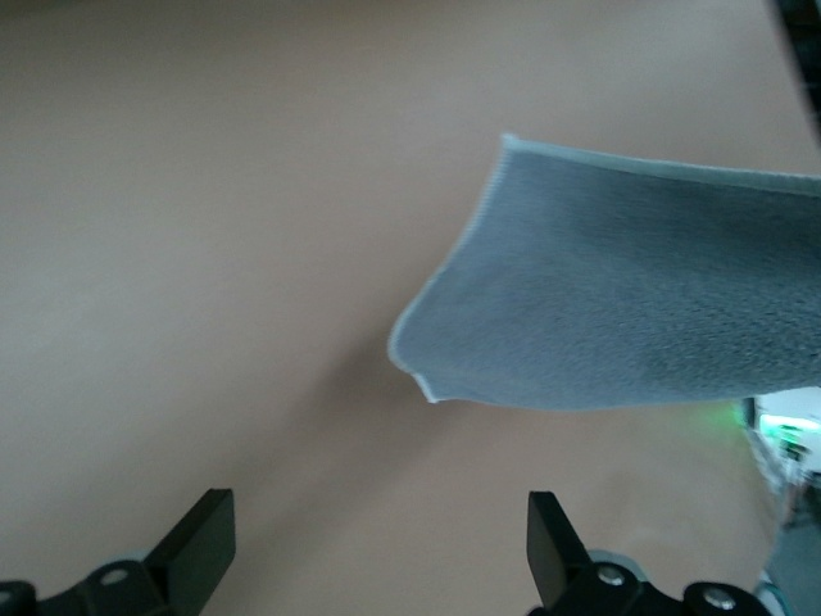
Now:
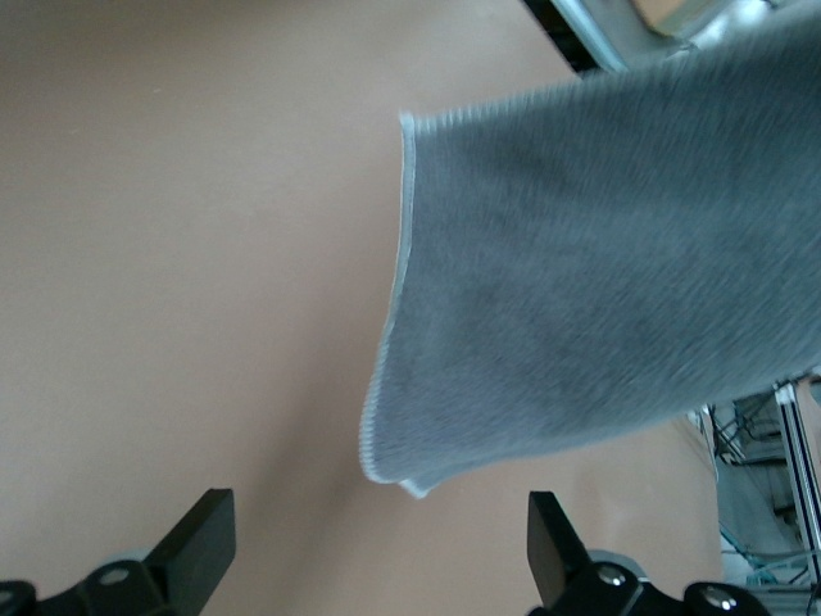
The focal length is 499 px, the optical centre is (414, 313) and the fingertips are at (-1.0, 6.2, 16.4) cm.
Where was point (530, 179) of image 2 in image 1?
[574, 209]
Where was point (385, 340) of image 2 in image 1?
[432, 277]
